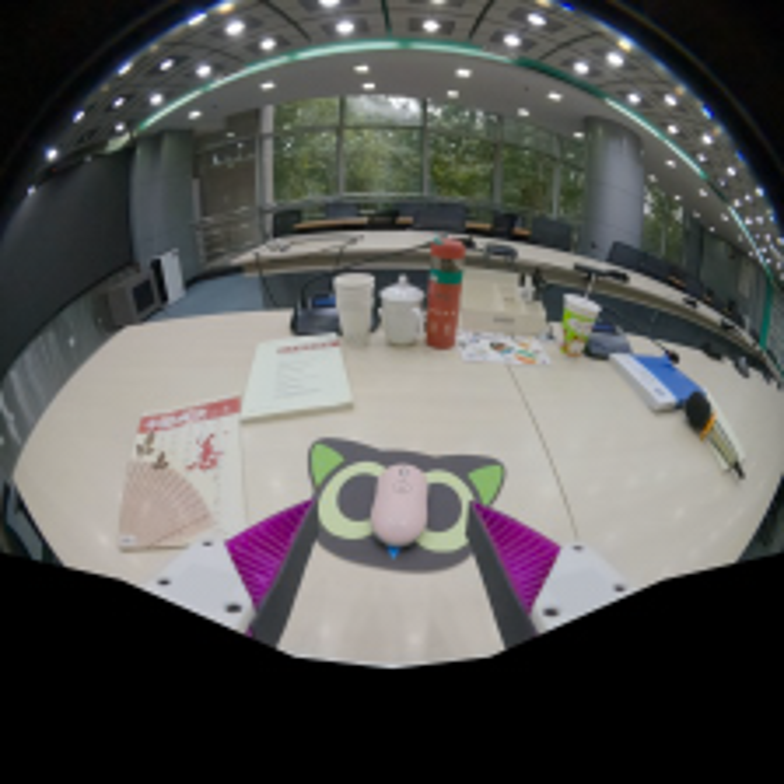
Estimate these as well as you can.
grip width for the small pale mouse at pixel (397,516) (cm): 5
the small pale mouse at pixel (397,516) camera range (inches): 11
